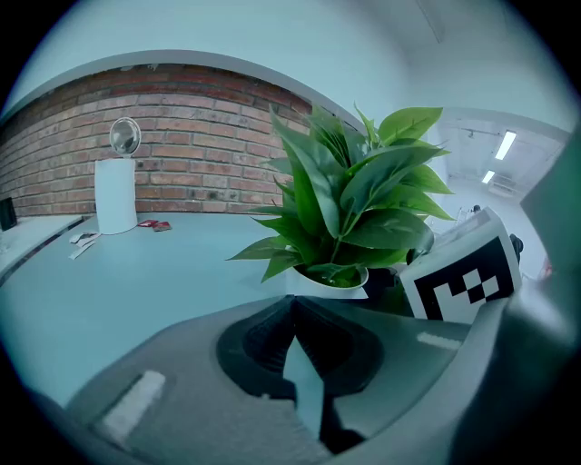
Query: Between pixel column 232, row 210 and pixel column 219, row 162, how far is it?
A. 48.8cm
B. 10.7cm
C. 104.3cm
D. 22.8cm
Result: D
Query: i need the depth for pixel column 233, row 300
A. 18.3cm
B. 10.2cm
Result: A
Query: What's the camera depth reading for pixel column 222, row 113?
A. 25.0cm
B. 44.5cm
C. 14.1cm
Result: B
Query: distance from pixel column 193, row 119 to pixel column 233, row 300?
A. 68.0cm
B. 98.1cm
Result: A
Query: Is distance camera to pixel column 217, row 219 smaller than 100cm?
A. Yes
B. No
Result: A
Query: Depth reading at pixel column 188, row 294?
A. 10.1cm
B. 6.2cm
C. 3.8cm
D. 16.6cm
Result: D
